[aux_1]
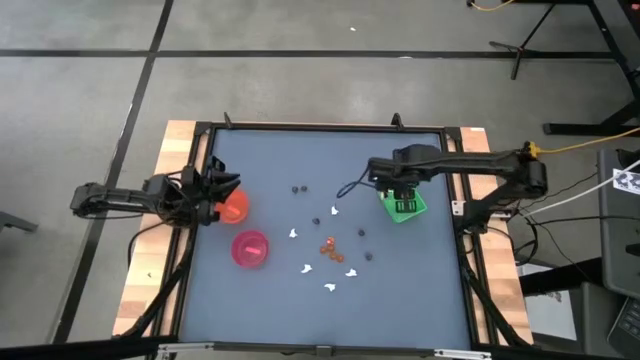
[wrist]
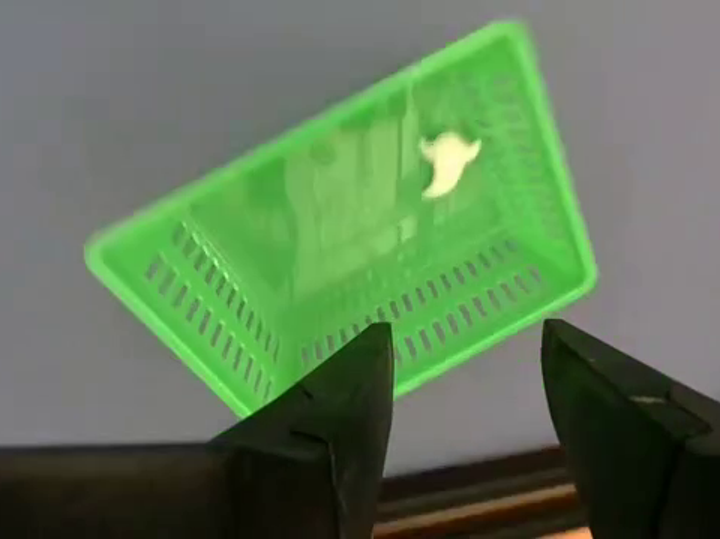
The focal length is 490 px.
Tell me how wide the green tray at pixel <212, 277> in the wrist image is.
15.0 centimetres, roughly.
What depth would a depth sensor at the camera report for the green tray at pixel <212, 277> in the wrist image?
Close to 20.1 centimetres.
